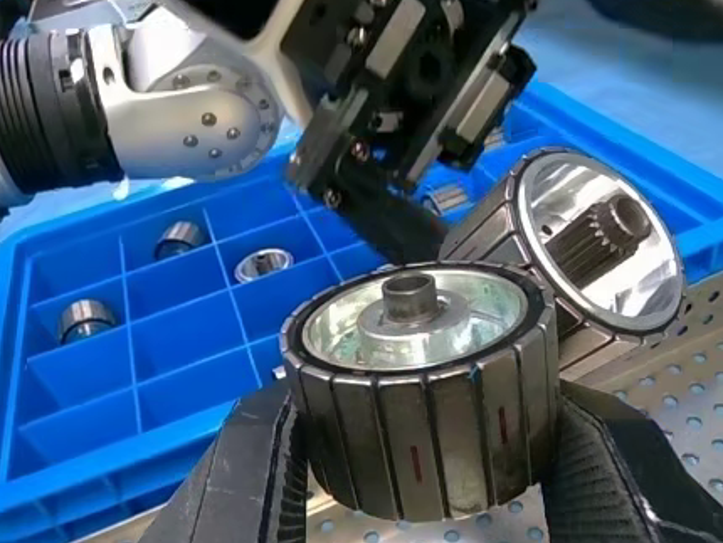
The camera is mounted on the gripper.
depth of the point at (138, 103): 23 centimeters
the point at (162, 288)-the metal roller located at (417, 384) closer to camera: the metal roller located at (417, 384)
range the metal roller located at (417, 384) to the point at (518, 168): 6 centimeters
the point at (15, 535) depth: 24 centimeters
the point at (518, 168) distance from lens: 12 centimeters
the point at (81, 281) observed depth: 42 centimeters
